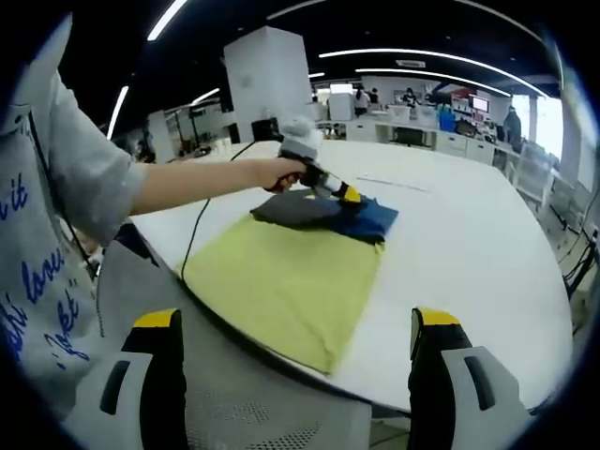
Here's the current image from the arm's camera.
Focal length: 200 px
I'm trying to tell which is farther from the camera, the garment @ (323, 212) or the yellow-green template cloth @ (285, 281).
the garment
Which is closest to the camera between point (417, 320) and point (301, 66)?
point (417, 320)
What's the z-distance of point (281, 323) from the camera? Round it.
25 cm
the depth at point (285, 160)? Round it.
32 cm
